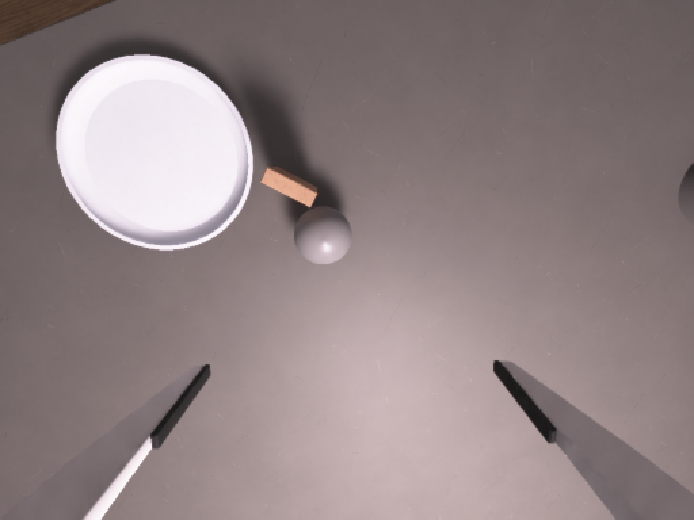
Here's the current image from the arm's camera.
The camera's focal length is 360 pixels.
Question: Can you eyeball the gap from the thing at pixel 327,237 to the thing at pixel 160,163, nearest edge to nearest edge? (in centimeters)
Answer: 5 cm.

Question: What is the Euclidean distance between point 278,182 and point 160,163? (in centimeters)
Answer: 15 cm.

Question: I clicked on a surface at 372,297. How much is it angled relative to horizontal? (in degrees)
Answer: 0 degrees.

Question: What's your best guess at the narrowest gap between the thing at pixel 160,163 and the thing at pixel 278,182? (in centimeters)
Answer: 2 cm.

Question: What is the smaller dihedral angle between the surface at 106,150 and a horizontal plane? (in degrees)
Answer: 0 degrees.

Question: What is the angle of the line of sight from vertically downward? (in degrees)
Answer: 15 degrees.

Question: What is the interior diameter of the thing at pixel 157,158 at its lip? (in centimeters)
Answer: 17 cm.

